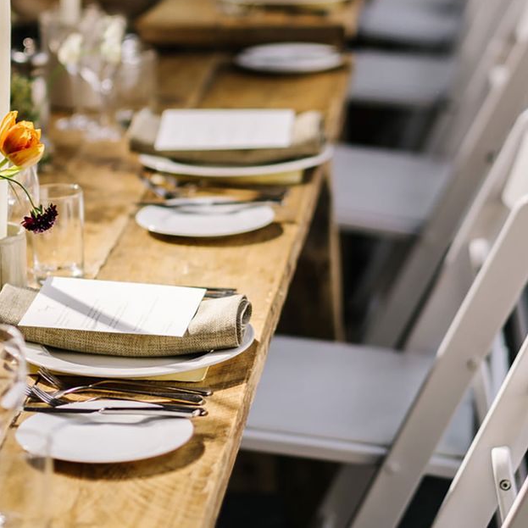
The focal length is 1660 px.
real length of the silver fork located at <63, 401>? 0.19 m
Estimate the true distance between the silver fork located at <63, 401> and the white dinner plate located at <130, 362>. 0.09 m
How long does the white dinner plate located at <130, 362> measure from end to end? 0.24 m
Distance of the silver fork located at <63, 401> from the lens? 1.73 m
